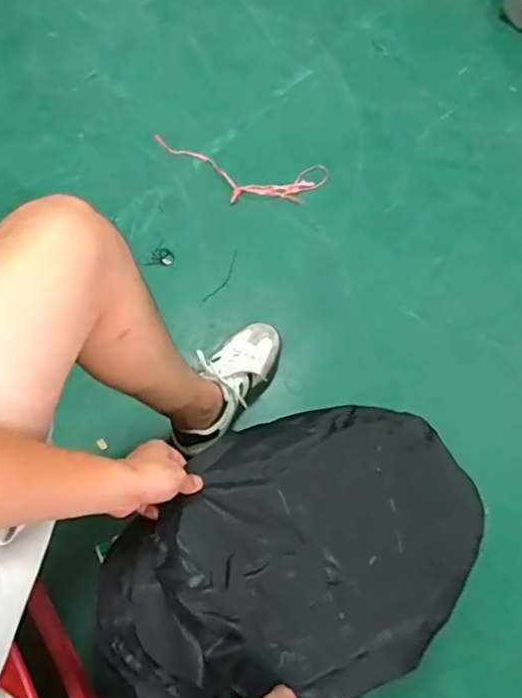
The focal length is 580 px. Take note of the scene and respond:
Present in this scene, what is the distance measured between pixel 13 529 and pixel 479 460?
77.8cm

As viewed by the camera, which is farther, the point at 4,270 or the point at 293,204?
the point at 293,204

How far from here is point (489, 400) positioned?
3.471 feet

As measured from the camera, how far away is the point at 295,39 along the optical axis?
1.386 metres

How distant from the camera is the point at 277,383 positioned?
1.044 m

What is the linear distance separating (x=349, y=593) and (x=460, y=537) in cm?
14.1

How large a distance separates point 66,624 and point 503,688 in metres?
0.633

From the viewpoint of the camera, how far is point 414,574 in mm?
665

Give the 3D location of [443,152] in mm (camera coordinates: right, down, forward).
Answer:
(382, -420, 1292)

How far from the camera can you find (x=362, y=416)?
2.469 feet

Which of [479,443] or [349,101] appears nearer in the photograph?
[479,443]

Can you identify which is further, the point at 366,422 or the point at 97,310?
the point at 366,422

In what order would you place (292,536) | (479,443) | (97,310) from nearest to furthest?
(97,310)
(292,536)
(479,443)

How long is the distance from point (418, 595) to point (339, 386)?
0.451 meters

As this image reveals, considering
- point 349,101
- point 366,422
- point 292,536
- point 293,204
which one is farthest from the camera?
point 349,101

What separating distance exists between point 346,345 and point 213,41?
0.814 meters

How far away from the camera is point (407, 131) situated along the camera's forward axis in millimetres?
1310

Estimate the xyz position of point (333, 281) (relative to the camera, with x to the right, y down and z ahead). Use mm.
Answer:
(130, -126, 1107)

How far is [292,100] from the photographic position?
4.272 ft

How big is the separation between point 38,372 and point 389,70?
47.09 inches

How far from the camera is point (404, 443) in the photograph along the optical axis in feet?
2.412

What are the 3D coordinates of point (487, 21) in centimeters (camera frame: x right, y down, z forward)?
(54.6, -80.2, 149.0)

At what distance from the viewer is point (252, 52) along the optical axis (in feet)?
4.392
